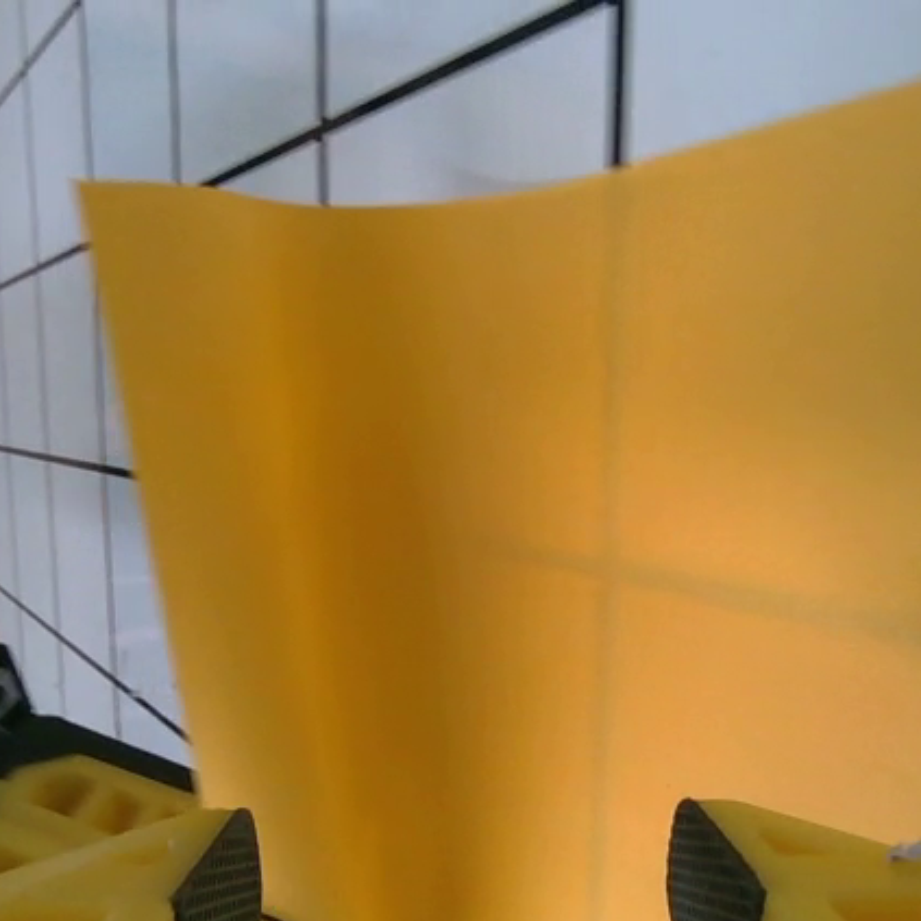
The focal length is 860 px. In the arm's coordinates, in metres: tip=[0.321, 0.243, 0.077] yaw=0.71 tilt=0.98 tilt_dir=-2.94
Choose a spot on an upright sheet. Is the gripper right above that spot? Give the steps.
Upright sheet: pixel (621, 523)
Going straight down, the gripper lands at: (792, 738)
Offset right in the image ≈ -0.032 m
Offset up in the image ≈ 0.033 m
Image right, in the arm's axes = (cos(yaw), sin(yaw)) = (cos(0.71), sin(0.71)) = (0.758, 0.652)
Image up, in the arm's axes = (-sin(yaw), cos(yaw)) = (-0.652, 0.758)
Move = offset right · image right + offset up · image up = -0.032 · (0.758, 0.652) + 0.033 · (-0.652, 0.758) = (-0.046, 0.004) m
New position = tip + move = (0.321, 0.243) + (-0.046, 0.004) = (0.275, 0.247) m
Distance to move = √((-0.046)² + 0.004²) = 0.046 m
Lined up (within 0.02 m)? 0.046 ≥ 0.02, so no
